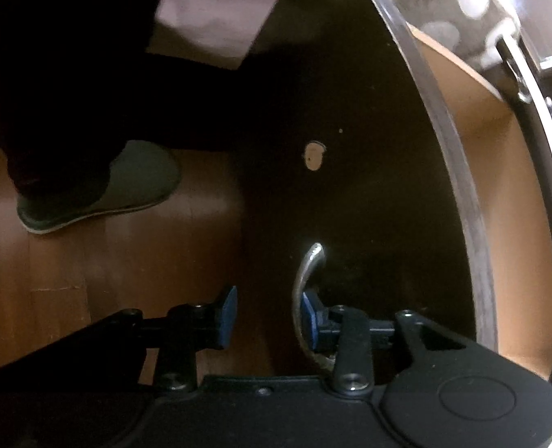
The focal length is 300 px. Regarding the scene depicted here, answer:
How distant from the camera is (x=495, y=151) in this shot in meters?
0.317

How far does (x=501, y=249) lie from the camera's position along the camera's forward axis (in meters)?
0.317

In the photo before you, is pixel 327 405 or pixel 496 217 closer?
pixel 327 405

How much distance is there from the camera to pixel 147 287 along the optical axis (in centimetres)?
39.8

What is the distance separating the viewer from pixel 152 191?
405mm

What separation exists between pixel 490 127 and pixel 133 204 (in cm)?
50.4

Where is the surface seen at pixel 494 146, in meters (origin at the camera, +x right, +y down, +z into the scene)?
(0.292, -0.104, 0.316)

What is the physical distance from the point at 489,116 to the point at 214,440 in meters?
0.425

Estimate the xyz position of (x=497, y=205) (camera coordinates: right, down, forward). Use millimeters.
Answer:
(294, -25, 324)

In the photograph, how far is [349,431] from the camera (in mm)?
42

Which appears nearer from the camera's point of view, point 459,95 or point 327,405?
point 327,405

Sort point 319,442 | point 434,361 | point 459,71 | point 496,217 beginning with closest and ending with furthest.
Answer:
point 319,442, point 434,361, point 459,71, point 496,217

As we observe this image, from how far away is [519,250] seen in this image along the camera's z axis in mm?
293

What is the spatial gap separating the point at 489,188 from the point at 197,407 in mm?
423

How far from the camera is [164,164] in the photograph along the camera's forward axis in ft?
1.352

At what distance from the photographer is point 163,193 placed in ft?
1.387

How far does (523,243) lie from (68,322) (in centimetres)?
61.4

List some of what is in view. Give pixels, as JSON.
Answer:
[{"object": "wooden floor", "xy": [139, 245]}, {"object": "curved metal handle", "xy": [303, 281]}]
